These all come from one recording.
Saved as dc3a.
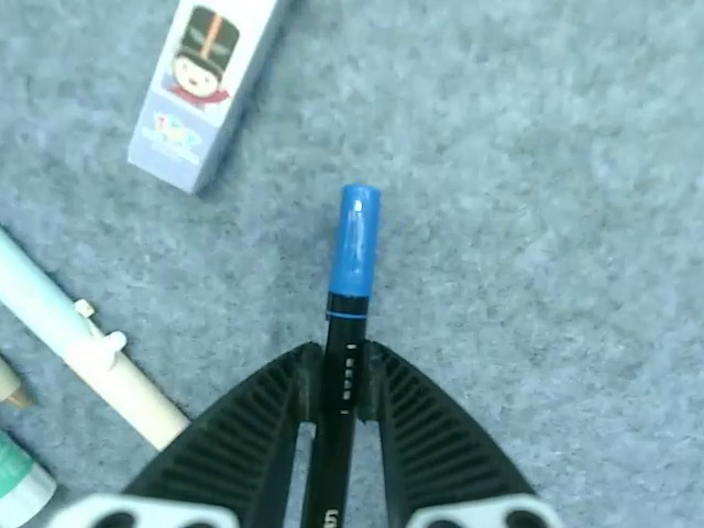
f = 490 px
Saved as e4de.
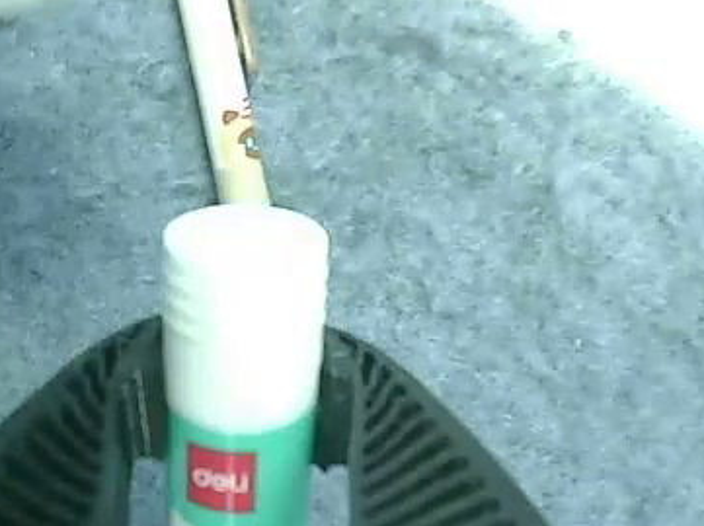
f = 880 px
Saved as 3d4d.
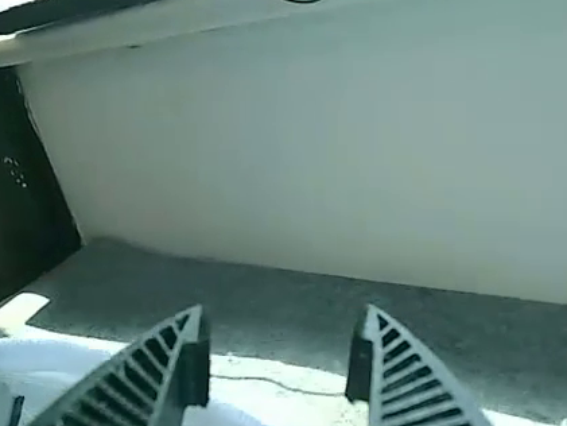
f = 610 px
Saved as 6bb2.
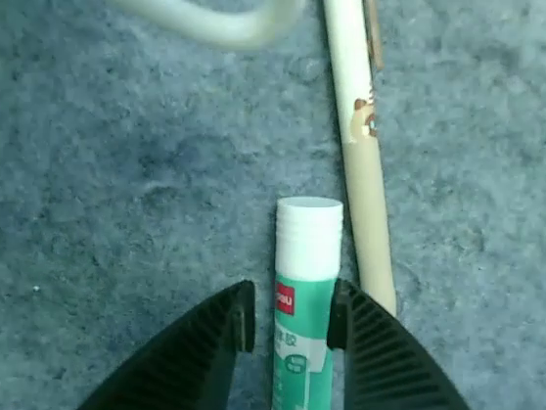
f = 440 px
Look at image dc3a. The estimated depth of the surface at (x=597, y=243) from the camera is 5 inches.
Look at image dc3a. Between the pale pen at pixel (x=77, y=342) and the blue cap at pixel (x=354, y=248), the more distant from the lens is the pale pen.
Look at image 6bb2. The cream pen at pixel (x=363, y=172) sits 5 inches from the camera.
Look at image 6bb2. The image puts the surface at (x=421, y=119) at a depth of 5 inches.
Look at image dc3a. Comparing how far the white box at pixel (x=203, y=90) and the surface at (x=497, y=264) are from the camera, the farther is the surface at (x=497, y=264).
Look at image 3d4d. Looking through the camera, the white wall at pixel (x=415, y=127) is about 18 inches away.
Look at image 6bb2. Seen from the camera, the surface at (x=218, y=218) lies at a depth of 6 inches.
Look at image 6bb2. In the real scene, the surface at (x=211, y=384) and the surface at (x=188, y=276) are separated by 2 inches, point to point.
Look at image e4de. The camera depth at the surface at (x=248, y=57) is 7 inches.
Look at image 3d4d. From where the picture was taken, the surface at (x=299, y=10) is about 17 inches away.
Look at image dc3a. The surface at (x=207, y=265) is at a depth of 5 inches.
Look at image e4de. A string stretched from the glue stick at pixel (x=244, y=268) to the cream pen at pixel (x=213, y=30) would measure 4 inches.
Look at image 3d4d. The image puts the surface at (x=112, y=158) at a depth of 27 inches.
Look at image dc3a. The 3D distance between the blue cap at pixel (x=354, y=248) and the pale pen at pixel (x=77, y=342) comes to 3 inches.
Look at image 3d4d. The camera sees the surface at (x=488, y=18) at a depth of 15 inches.
